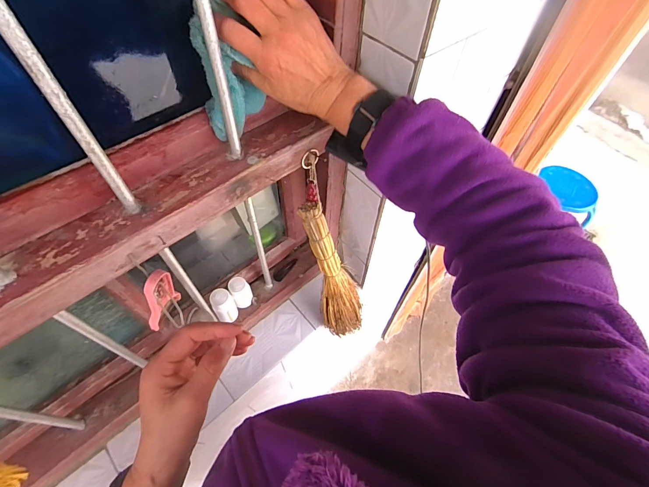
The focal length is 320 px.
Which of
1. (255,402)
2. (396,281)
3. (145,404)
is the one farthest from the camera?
(396,281)

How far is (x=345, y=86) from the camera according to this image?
32.6 centimetres

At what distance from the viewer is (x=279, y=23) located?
0.295 meters

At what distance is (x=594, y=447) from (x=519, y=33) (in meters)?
0.532

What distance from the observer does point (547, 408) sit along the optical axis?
176 mm

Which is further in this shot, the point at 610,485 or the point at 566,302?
the point at 566,302

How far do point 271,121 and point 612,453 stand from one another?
0.431 metres

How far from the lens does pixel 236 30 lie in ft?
0.965

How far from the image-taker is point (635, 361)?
0.190 metres

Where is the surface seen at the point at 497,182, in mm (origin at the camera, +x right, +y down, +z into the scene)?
(148, -52, 277)

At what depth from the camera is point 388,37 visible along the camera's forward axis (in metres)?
0.337

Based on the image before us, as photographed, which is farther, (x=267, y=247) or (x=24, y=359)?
(x=267, y=247)

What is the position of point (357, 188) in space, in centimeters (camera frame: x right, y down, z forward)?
(5.4, -9.0, 53.2)

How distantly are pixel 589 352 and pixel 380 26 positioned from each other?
13.39 inches

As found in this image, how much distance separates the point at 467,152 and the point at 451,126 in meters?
0.031

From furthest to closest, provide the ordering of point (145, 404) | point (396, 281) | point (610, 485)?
point (396, 281) → point (145, 404) → point (610, 485)

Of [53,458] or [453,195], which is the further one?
[53,458]

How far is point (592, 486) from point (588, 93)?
1282 mm

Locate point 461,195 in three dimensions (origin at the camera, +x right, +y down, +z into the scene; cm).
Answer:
(12.0, -4.2, 28.3)

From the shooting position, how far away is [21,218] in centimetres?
30.1

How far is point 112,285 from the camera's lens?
0.431 meters

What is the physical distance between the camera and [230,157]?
38.9 centimetres

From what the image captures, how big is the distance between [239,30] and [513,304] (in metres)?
0.324
